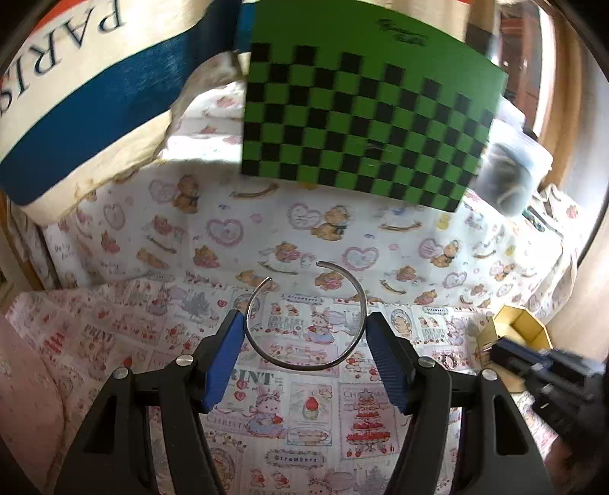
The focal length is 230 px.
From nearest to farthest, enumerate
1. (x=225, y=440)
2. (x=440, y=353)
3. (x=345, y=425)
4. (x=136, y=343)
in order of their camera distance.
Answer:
(x=225, y=440) < (x=345, y=425) < (x=136, y=343) < (x=440, y=353)

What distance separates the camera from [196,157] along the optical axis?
0.552 feet

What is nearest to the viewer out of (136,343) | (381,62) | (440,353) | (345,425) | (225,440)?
(381,62)

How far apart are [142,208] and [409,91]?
24.2cm

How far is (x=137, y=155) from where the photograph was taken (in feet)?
0.51

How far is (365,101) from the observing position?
11.4 centimetres

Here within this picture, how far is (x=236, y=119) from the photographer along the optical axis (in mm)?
232

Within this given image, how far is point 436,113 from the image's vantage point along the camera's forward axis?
112 mm

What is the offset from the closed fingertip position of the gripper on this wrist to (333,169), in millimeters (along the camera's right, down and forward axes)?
(21, -91, 16)

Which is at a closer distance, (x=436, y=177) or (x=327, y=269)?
(x=436, y=177)

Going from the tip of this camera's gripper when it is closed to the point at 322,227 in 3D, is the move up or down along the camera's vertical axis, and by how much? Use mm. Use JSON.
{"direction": "up", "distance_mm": 58}

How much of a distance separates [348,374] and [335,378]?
0.046ft

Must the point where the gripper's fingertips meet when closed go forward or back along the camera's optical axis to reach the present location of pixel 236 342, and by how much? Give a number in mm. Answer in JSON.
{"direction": "back", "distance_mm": 29}

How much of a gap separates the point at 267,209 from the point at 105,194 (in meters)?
0.17

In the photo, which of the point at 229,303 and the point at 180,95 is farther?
the point at 229,303

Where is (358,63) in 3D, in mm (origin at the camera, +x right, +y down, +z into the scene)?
(32, -109, 97)

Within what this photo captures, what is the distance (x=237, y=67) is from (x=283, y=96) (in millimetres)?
36

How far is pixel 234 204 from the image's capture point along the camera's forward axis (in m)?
0.19

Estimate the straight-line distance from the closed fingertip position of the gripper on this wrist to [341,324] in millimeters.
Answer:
118

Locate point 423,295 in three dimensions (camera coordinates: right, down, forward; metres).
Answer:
(0.150, 0.051, 0.260)

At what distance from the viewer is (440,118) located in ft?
0.37

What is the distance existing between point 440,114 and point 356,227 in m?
0.12

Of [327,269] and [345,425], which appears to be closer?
[345,425]

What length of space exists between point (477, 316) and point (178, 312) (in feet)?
1.28

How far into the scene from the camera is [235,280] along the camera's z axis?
0.25 m

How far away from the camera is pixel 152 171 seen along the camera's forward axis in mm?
165

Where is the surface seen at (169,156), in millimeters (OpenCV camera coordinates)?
(-115, -85, 167)
